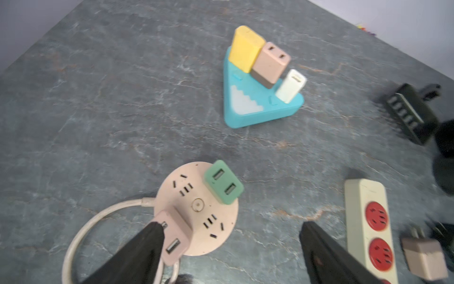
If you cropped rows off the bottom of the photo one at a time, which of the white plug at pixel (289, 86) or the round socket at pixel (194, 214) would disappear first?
the round socket

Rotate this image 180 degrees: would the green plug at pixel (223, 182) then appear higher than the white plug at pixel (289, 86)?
yes

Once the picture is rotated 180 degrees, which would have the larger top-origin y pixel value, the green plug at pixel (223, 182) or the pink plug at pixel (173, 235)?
the green plug

